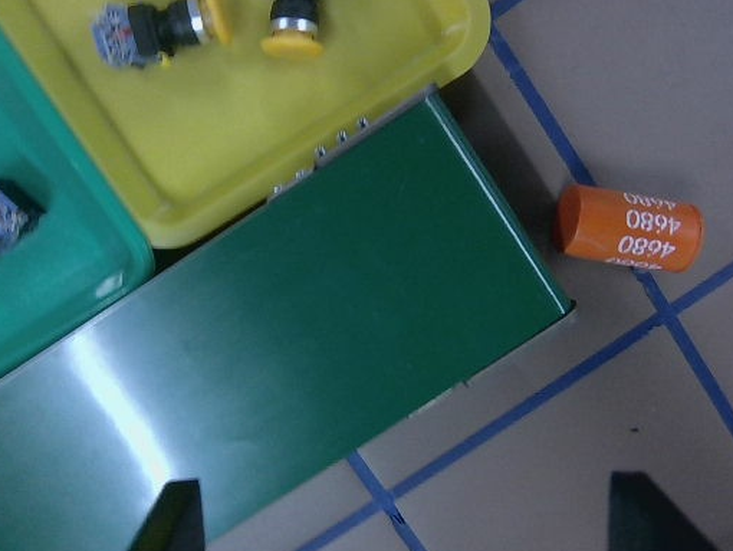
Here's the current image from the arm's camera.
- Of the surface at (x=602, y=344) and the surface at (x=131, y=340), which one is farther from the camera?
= surface at (x=602, y=344)
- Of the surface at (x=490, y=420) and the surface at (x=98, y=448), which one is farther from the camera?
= surface at (x=490, y=420)
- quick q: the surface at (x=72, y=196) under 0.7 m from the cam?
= Yes.
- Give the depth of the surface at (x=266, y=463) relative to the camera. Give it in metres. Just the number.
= 0.395
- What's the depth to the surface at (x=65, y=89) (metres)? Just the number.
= 0.402
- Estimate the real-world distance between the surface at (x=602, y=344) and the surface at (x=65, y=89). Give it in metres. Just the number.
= 0.393
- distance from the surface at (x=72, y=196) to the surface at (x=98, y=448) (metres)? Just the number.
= 0.159
